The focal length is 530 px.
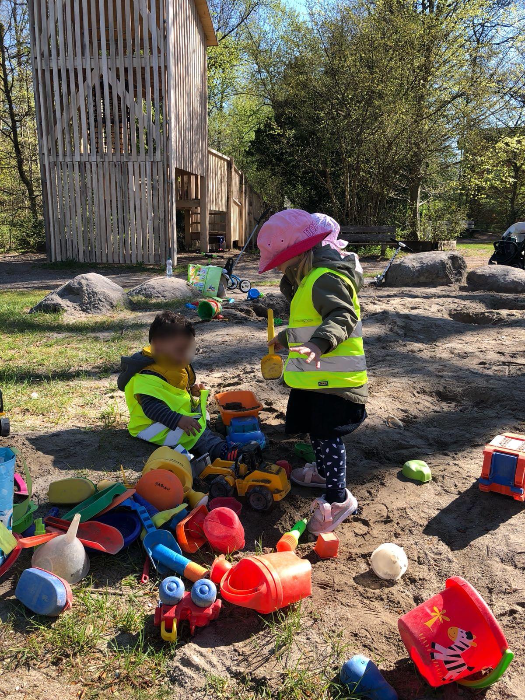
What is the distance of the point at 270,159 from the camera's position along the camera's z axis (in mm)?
18953

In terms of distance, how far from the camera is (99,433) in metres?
3.55

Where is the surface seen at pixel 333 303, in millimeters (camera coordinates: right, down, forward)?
(320, -209, 2391)

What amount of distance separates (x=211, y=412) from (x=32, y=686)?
2406 millimetres

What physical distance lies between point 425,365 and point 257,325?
2371 millimetres

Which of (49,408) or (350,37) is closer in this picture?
(49,408)

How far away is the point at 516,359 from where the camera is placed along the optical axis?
5.18m

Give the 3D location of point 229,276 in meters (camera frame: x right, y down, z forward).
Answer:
(-0.58, -1.30, 9.30)

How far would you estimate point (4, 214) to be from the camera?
19.0 metres

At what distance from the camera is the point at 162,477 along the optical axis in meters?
2.54

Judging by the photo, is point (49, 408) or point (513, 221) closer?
point (49, 408)

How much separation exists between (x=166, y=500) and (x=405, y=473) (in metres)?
1.39

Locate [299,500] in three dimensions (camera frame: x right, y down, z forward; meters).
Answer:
(0.20, 0.82, 2.87)

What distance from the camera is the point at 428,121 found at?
49.9 ft

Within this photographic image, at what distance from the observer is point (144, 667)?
178 cm

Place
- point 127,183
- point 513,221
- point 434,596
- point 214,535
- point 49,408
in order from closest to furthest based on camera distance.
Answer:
point 434,596 < point 214,535 < point 49,408 < point 127,183 < point 513,221

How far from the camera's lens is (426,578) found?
226cm

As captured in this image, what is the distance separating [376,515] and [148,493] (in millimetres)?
1171

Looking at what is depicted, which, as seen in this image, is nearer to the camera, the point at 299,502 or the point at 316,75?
the point at 299,502

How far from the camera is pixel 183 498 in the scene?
2625 millimetres

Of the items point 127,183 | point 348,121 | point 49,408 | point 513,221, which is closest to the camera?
point 49,408

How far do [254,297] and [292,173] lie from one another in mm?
11759

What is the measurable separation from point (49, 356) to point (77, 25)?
10127 mm
